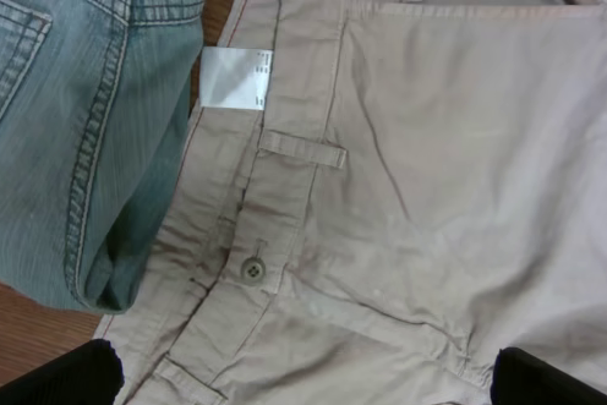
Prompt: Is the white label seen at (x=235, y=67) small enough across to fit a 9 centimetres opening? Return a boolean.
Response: true

